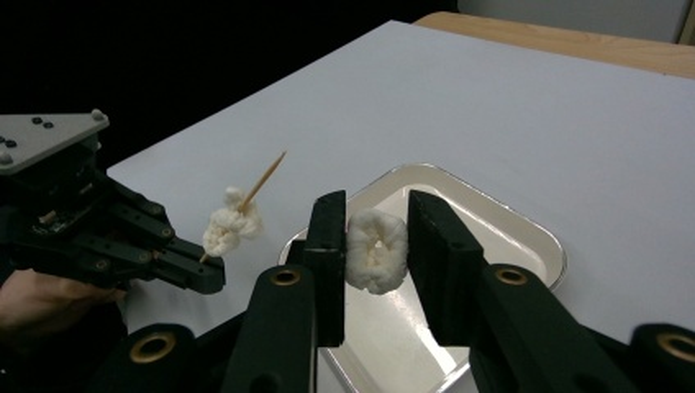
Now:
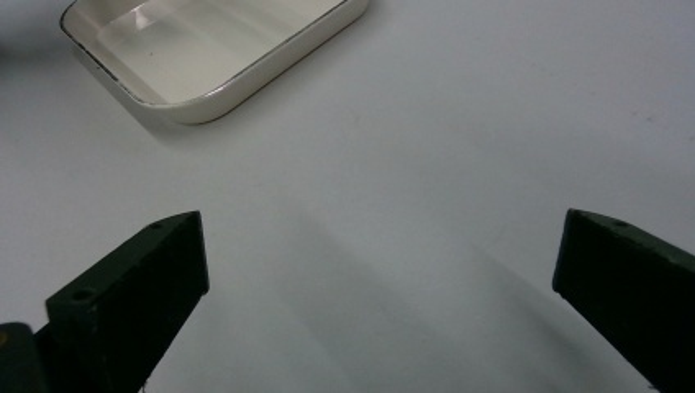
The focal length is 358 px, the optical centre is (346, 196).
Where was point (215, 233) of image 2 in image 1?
out of view
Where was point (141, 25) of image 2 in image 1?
hidden
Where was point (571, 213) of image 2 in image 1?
on the gripper
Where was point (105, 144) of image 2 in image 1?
out of view
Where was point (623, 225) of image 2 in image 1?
on the gripper
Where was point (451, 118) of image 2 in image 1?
out of view
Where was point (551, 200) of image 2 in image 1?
out of view
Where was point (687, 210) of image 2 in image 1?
out of view
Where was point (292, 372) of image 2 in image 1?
out of view
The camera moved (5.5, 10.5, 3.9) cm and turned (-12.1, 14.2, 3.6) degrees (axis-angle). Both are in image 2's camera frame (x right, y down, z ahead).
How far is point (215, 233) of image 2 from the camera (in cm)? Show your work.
Match in image 1: out of view, so can't triangulate
Estimated depth ≈ 13.7 cm
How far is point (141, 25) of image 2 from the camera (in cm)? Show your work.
Match in image 1: hidden, so can't triangulate
Estimated depth ≈ 22.5 cm
